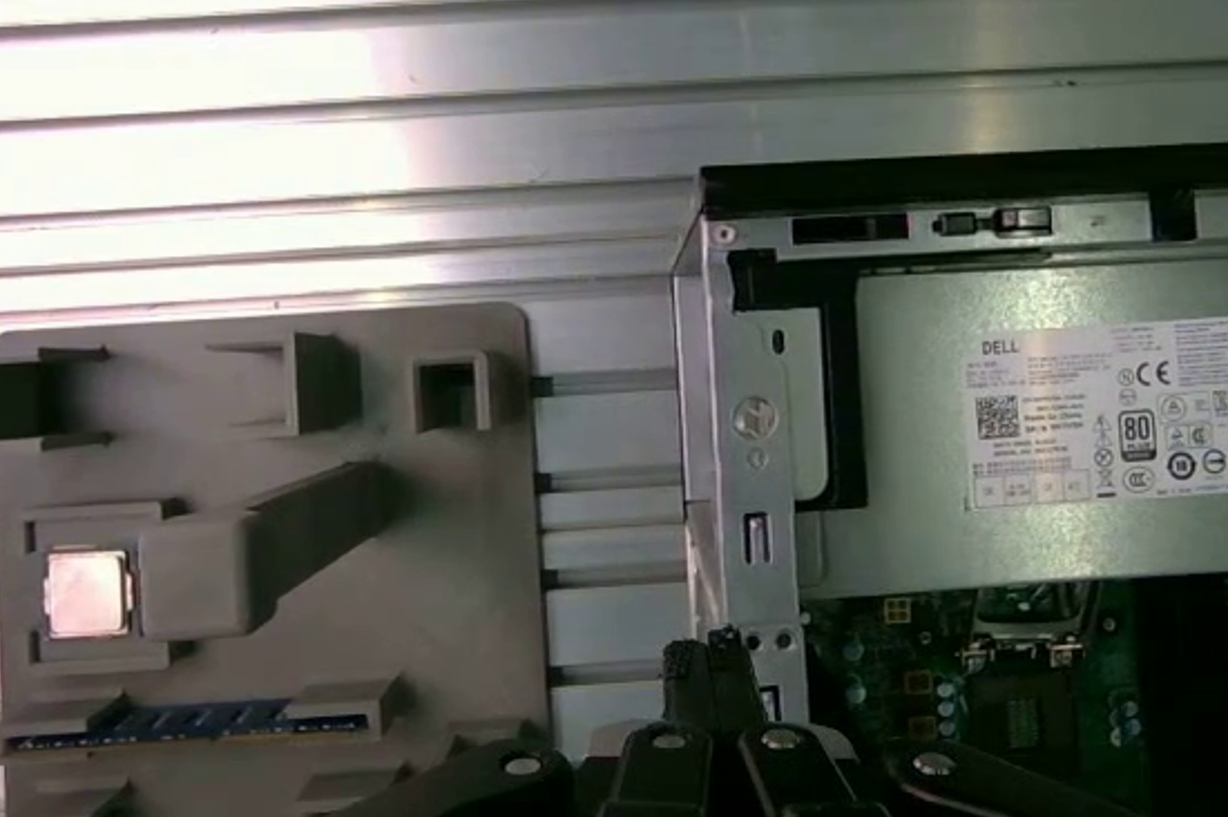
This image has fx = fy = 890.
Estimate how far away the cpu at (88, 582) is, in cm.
35.0
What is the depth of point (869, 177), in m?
0.202
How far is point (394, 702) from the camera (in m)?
0.349
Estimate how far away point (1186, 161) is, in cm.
20.2
